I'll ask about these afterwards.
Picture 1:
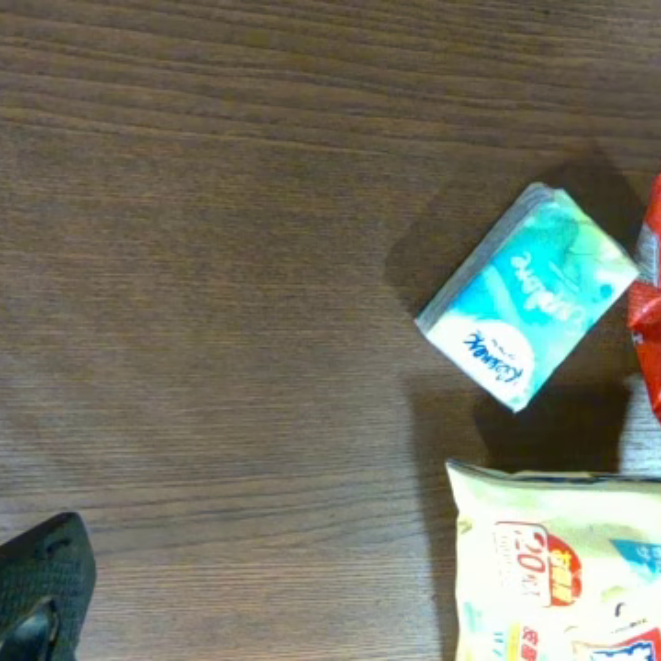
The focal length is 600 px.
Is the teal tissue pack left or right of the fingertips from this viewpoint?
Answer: Right.
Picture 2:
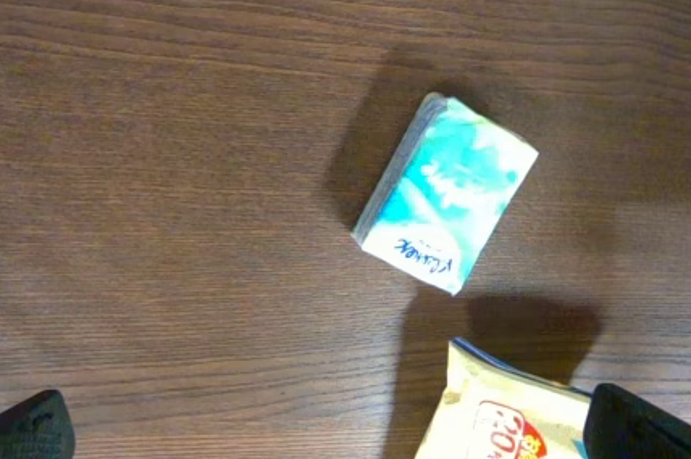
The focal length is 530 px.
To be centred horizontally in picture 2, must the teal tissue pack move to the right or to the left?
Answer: Left.
